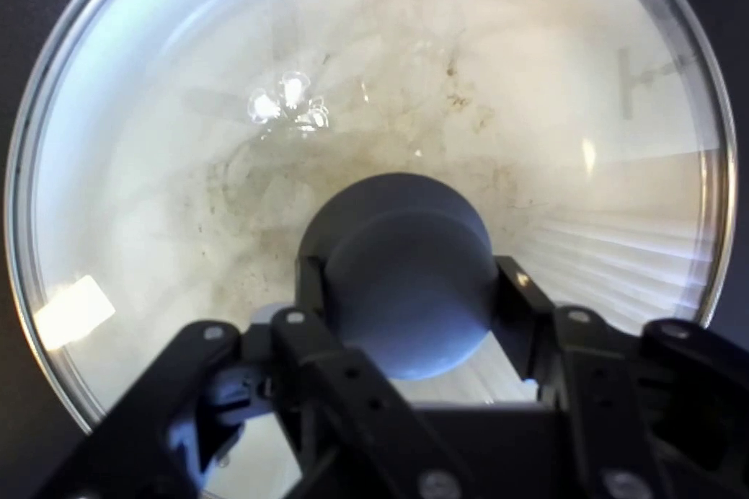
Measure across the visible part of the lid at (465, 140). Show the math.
Physical size ≈ 27.5 cm
Edge pixels: (6, 219), (725, 96)
Size in pixels = √((725 - 6)² + (219 - 96)²) = 729 px
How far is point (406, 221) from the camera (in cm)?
15.4
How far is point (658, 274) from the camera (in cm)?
21.8
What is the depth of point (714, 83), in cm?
20.4
